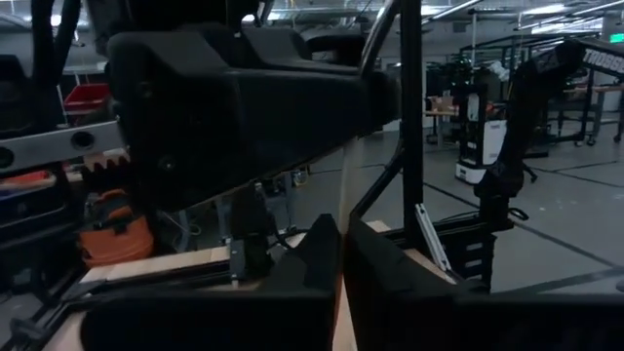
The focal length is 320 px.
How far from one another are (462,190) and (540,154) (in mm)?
2422

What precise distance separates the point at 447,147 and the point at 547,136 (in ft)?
5.897

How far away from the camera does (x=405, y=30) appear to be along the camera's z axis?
2.072 feet

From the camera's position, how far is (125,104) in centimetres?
9.7

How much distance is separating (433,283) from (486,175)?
0.862 metres

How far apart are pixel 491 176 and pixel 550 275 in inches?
68.84

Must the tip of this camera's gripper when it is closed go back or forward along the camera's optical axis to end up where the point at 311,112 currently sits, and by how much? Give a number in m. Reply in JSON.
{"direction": "back", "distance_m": 0.020}

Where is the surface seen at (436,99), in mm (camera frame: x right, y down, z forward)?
(1786, -1149, 4595)

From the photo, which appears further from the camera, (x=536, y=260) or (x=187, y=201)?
(x=536, y=260)

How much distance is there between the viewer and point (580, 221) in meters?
2.778

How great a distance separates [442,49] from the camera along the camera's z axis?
489.1 cm

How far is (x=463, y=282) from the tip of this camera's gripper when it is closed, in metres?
0.590

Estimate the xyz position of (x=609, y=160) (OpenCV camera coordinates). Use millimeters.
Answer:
(4280, -264, 4520)

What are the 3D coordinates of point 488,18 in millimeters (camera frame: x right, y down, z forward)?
(2726, -2502, 4869)

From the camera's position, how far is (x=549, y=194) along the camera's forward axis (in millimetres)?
3490

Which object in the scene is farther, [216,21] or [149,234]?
[149,234]

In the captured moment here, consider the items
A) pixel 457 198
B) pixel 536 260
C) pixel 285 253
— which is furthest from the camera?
pixel 457 198

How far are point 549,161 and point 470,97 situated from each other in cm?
217.9

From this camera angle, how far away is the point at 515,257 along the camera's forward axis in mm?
2260

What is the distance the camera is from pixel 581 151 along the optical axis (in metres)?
5.069

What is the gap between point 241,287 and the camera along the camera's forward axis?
644mm

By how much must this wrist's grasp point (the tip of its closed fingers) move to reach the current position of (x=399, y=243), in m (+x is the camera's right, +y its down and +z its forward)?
(0.193, 0.135, 0.644)

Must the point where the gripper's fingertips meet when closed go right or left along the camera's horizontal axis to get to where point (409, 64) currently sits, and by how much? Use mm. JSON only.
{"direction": "right", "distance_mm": 188}

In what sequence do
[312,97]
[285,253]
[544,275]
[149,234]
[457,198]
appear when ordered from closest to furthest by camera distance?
[312,97]
[285,253]
[544,275]
[149,234]
[457,198]

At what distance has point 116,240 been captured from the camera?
2.369 m

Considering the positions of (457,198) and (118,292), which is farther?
(457,198)

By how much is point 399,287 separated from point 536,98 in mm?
819
